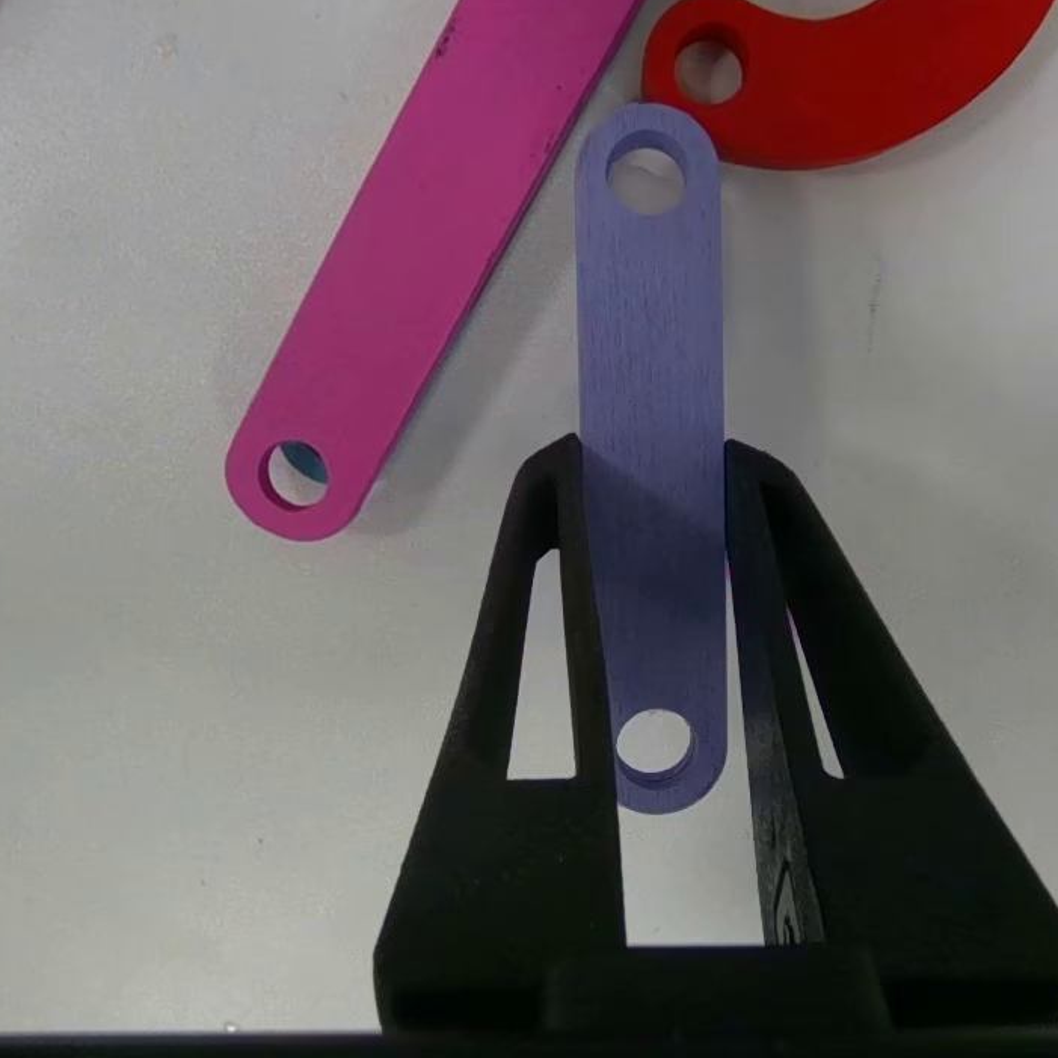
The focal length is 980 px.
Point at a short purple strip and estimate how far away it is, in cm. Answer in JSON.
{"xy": [651, 317], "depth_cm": 11.6}
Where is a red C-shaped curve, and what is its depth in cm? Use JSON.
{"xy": [848, 76], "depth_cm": 13.0}
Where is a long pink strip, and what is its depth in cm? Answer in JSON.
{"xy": [441, 230], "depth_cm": 13.2}
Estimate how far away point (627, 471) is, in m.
0.120
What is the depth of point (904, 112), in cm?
13.0
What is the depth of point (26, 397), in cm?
14.5
